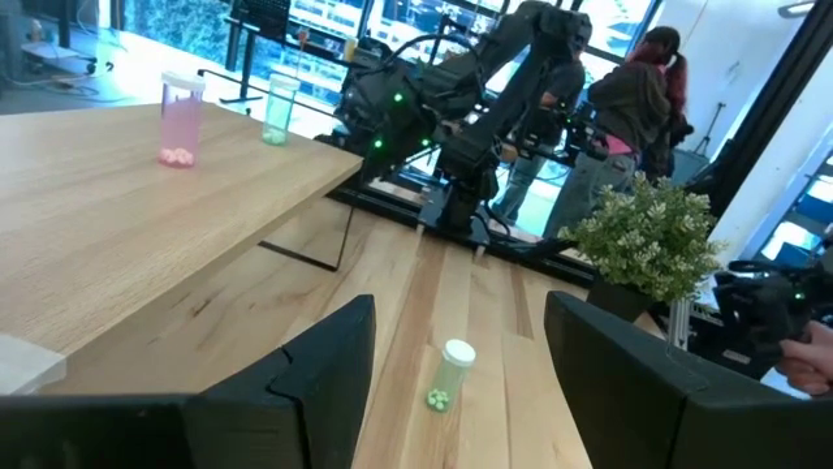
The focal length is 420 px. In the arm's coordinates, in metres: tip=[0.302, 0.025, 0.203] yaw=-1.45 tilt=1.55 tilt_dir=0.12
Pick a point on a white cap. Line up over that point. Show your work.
White cap: pixel (458, 352)
Going straight down, the gripper lands: below the picture
Error right in the picture ≈ 0.070 m
Error up in the picture ≈ 0.201 m
Picture right, in the arm's axes = (cos(yaw), sin(yaw)) = (cos(-1.45), sin(-1.45)) = (0.121, -0.993)
Picture up, in the arm's axes = (-sin(yaw), cos(yaw)) = (0.993, 0.121)
Move = error right × picture right + error up × picture up = 0.070 × (0.121, -0.993) + 0.201 × (0.993, 0.121) = (0.208, -0.045) m
Goal = tip + move = (0.302, 0.025) + (0.208, -0.045) = (0.510, -0.020) m
Length of the move = √(0.208² + (-0.045)²) = 0.213 m
Lined up before the move (within 0.02 m)? 0.213 ≥ 0.02, so no
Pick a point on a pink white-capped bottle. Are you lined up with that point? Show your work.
Pink white-capped bottle: pixel (184, 86)
Going straight down, the gripper lands: below the picture
Error right in the picture ≈ -0.175 m
Error up in the picture ≈ 0.198 m
Picture right, in the arm's axes = (cos(yaw), sin(yaw)) = (cos(-1.45), sin(-1.45)) = (0.121, -0.993)
Picture up, in the arm's axes = (-sin(yaw), cos(yaw)) = (0.993, 0.121)
Move = error right × picture right + error up × picture up = -0.175 × (0.121, -0.993) + 0.198 × (0.993, 0.121) = (0.175, 0.198) m
Goal = tip + move = (0.302, 0.025) + (0.175, 0.198) = (0.477, 0.223) m
Length of the move = √(0.175² + 0.198²) = 0.264 m
Lined up (within 0.02 m)? 0.264 ≥ 0.02, so no
